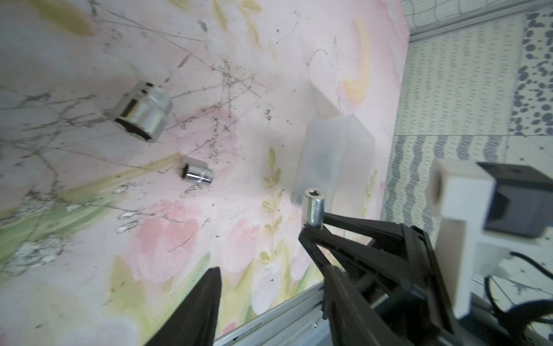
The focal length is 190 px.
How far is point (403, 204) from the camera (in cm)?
68.5
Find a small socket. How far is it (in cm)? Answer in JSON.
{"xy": [197, 173], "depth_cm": 18.0}
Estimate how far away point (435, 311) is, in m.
0.123
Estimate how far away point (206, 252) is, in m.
0.212
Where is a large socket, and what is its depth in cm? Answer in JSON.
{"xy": [143, 112], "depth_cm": 13.3}
